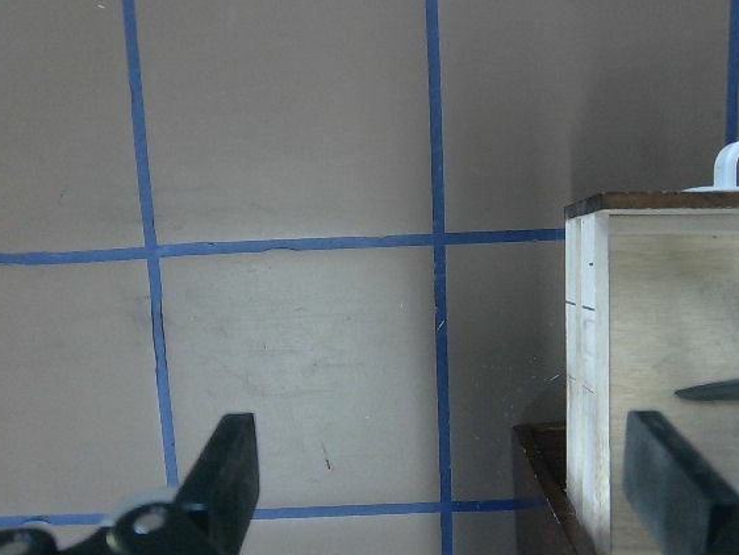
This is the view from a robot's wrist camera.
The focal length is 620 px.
Kindly provide the distance between the surface at (x=87, y=75) and the surface at (x=485, y=300). Report lengths in cm. Tell me briefly. Answer: 37 centimetres
Determine the distance from the surface at (x=596, y=159) to the surface at (x=737, y=455). Report lengths in cm. Tell me briefly. Answer: roughly 24 centimetres
Is the surface at (x=87, y=75) or is the surface at (x=737, y=455) the farther one from the camera? Answer in a sentence. Answer: It would be the surface at (x=87, y=75).
The surface at (x=647, y=479) and the surface at (x=639, y=32): distance? Report lengths in cm. Tell me briefly. Answer: ~45 centimetres
Does the surface at (x=647, y=479) lie beyond 7 centimetres of the camera? (yes/no) Answer: yes
What depth would a depth sensor at the camera report for the surface at (x=596, y=159)? Report lengths in cm. Tell me briefly. Answer: Around 49 centimetres.
Guess how far the surface at (x=637, y=318) is from the lens. Report lengths in cm. Tell me briefly. Answer: Maybe 40 centimetres.
